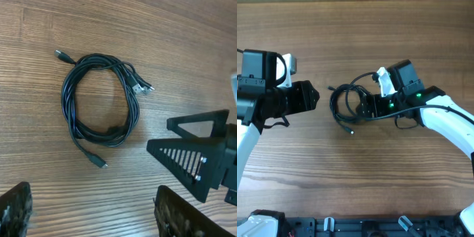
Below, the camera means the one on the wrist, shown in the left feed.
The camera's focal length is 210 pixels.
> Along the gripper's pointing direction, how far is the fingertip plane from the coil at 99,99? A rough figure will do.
0.22 meters
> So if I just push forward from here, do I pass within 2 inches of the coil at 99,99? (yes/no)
yes
